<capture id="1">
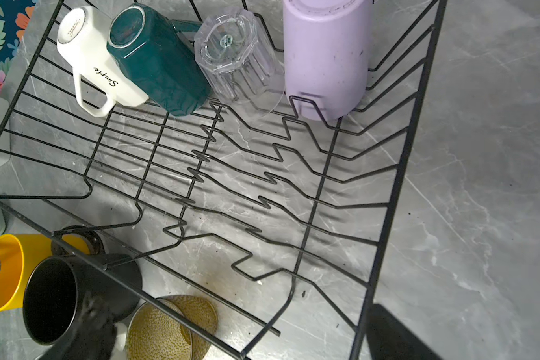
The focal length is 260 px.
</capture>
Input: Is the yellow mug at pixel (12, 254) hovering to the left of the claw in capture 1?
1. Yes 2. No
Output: 1. Yes
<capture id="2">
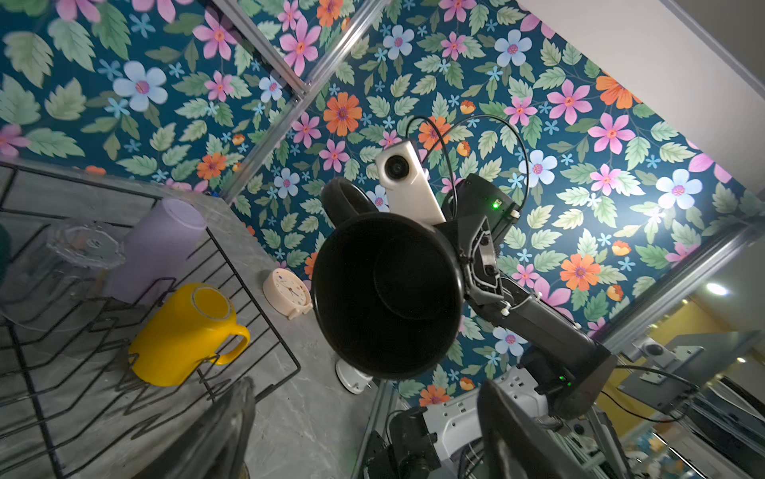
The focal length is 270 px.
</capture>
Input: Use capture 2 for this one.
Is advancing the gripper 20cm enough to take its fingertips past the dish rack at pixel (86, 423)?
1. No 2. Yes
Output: 2. Yes
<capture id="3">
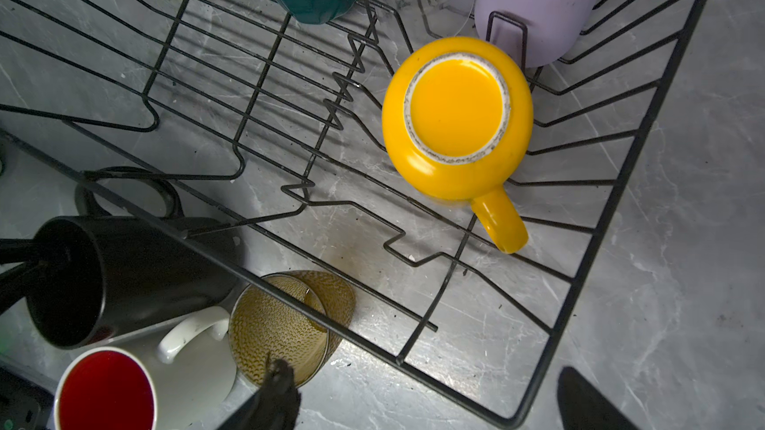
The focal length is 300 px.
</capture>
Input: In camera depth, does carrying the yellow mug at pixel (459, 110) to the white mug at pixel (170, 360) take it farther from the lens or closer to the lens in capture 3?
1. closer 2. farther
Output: 2. farther
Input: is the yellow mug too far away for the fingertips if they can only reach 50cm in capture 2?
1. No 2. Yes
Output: 1. No
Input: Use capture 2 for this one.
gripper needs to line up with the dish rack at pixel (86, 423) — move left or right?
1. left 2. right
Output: 1. left
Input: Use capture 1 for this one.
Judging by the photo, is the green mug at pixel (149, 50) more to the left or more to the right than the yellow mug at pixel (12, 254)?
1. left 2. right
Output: 2. right
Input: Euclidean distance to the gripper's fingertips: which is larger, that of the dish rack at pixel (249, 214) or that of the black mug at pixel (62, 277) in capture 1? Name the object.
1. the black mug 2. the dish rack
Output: 1. the black mug
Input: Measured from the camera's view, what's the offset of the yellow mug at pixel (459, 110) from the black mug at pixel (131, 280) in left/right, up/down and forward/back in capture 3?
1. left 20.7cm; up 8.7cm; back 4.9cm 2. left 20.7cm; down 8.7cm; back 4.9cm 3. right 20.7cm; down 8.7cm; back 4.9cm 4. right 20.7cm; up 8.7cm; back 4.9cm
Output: 4. right 20.7cm; up 8.7cm; back 4.9cm
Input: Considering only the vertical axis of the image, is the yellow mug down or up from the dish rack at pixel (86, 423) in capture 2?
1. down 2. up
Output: 2. up
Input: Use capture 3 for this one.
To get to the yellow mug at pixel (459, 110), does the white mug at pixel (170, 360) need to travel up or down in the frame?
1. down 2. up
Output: 2. up
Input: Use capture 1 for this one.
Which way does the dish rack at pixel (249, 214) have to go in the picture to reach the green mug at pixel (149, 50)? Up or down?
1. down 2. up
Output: 2. up
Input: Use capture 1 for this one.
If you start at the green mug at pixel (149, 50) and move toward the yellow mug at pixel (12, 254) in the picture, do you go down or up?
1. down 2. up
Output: 1. down
